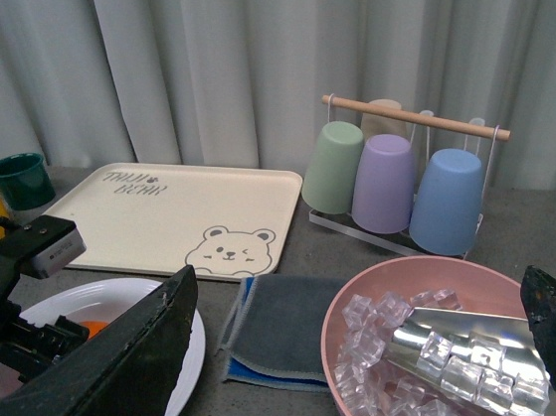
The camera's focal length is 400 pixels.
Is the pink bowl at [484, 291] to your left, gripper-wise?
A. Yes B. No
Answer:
B.
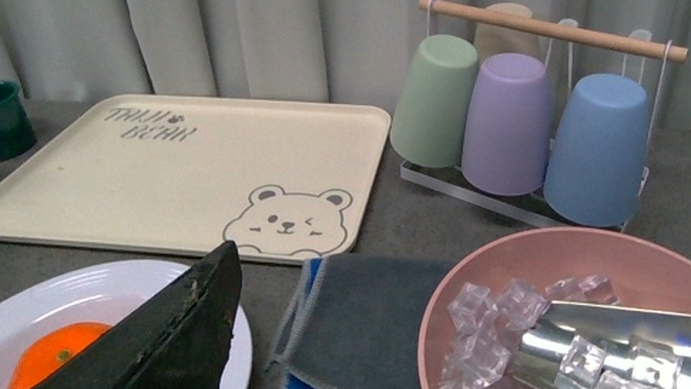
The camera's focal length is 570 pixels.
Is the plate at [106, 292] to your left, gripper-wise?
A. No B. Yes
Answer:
B.
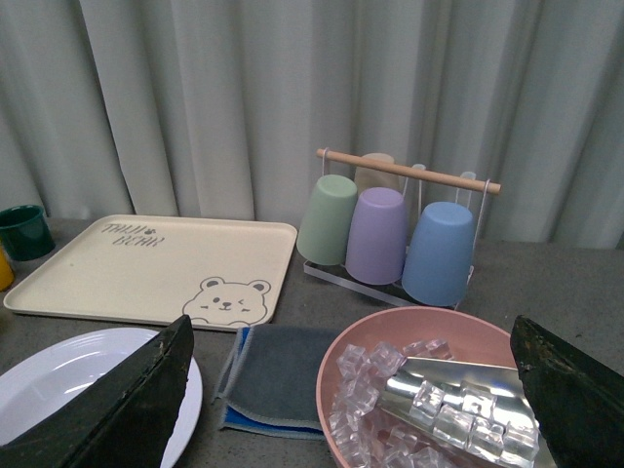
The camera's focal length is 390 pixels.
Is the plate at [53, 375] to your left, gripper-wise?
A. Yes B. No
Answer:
A.
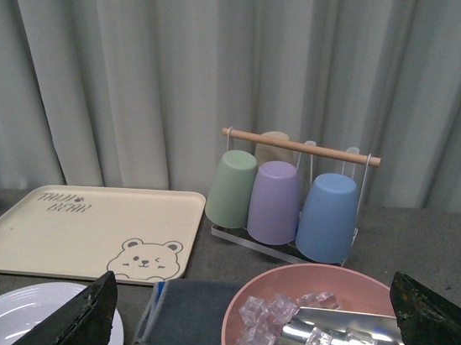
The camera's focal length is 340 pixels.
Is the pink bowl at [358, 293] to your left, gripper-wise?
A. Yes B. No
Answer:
B.
